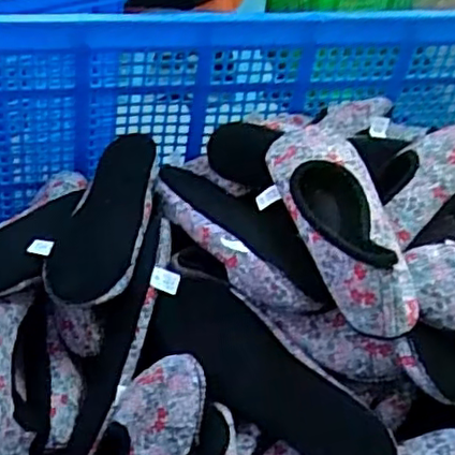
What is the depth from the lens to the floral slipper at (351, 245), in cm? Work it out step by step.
Edges: (297, 128), (400, 336)
Physical span across the view: about 22.3 cm
Apparent span = sqrt((400 - 297)^2 + (336 - 128)^2) = 232 px
Focal length: about 690 px
Depth = focal length * physical span / apparent span = 690 * 22.3 / 232 = 66.3 cm
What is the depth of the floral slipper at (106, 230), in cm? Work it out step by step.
Edges: (151, 138), (62, 302)
Physical span across the view: about 21.9 cm
Apparent span = sqrt((151 - 62)^2 + (302 - 138)^2) = 187 px
Depth = focal length * physical span / apparent span = 690 * 21.9 / 187 = 80.8 cm
